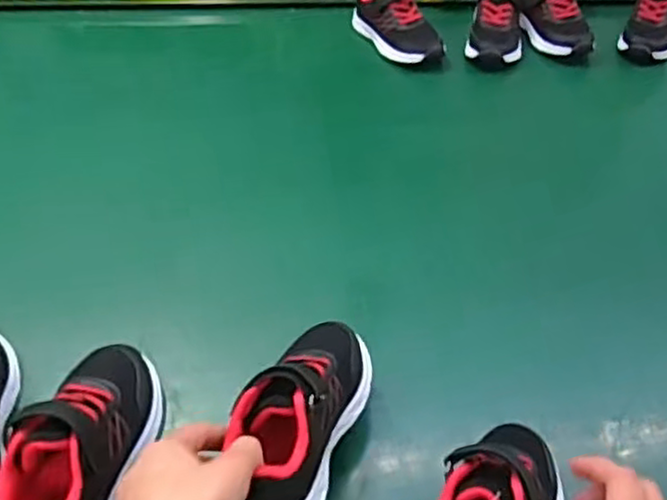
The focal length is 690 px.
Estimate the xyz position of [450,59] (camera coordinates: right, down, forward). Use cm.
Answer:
(15.6, -25.4, 90.2)

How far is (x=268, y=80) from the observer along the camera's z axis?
2.867 feet

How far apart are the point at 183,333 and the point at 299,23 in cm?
52.6

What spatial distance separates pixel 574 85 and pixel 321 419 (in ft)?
2.081

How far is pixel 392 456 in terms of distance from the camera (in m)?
0.528

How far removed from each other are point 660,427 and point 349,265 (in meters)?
0.303

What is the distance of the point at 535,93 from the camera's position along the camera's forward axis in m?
0.879

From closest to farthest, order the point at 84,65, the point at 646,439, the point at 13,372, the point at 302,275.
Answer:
the point at 646,439, the point at 13,372, the point at 302,275, the point at 84,65

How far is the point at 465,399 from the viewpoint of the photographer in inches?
21.82

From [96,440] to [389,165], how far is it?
16.77 inches

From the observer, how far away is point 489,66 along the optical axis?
875 mm

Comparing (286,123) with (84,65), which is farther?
(84,65)

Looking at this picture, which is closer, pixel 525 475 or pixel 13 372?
pixel 525 475

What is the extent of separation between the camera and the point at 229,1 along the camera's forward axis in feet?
3.371

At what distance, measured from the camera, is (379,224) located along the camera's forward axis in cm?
70.2

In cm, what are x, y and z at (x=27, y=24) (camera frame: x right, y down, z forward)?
(-40.9, -30.7, 99.3)

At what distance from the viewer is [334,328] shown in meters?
0.537

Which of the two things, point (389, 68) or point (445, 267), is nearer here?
point (445, 267)

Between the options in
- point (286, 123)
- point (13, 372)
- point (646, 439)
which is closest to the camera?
point (646, 439)

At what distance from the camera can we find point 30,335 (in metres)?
0.612

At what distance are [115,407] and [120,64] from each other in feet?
1.934

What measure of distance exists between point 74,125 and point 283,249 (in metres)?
0.352

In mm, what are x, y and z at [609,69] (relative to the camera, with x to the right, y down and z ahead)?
(379, -248, 899)
